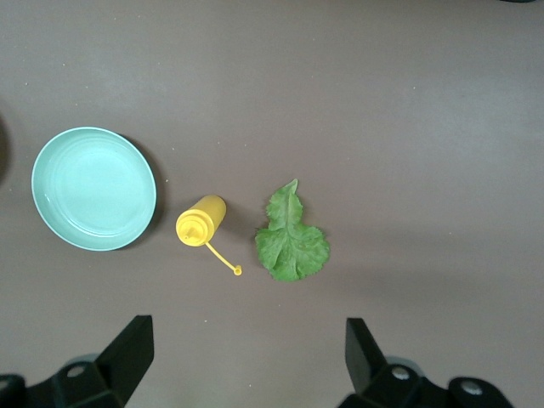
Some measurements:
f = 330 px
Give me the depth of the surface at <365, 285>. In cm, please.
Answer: roughly 56.8 centimeters
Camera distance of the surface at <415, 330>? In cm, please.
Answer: roughly 58.2 centimeters
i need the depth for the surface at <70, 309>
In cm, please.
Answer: roughly 58.4 centimeters
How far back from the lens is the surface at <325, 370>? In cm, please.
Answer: roughly 60.0 centimeters
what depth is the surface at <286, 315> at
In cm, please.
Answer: roughly 58.1 centimeters
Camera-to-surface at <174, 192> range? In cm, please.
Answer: roughly 54.2 centimeters
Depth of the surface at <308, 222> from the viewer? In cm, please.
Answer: roughly 54.9 centimeters
